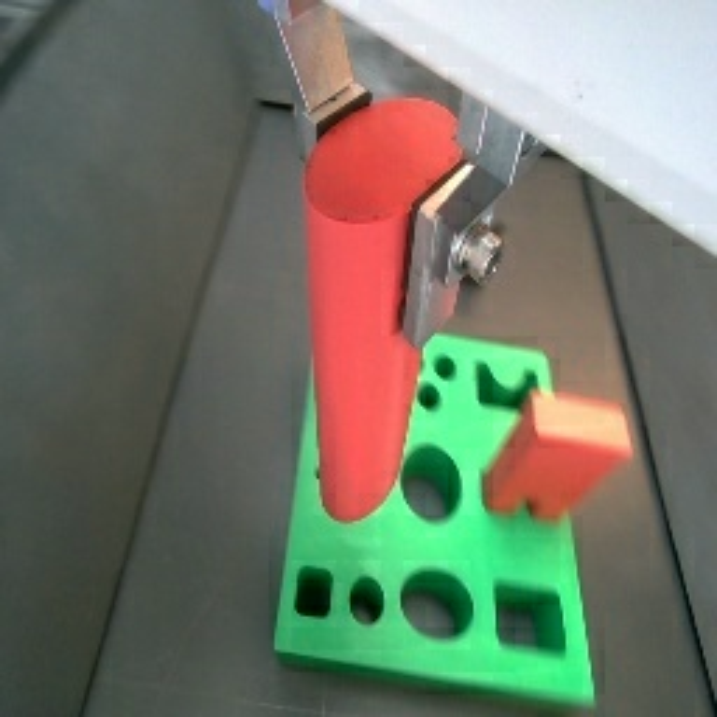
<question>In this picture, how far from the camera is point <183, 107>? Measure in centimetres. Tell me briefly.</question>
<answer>Looking through the camera, point <183, 107> is about 52.3cm away.</answer>
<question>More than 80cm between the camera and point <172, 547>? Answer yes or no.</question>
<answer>no</answer>
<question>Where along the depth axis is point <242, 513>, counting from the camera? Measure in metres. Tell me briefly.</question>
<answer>Point <242, 513> appears at a camera distance of 0.394m.</answer>
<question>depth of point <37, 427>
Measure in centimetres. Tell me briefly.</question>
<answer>The camera is separated from point <37, 427> by 33.0cm.</answer>
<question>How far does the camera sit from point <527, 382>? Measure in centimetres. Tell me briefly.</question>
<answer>Seen from the camera, point <527, 382> lies at a depth of 43.3cm.</answer>
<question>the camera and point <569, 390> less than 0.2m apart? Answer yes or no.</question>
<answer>no</answer>
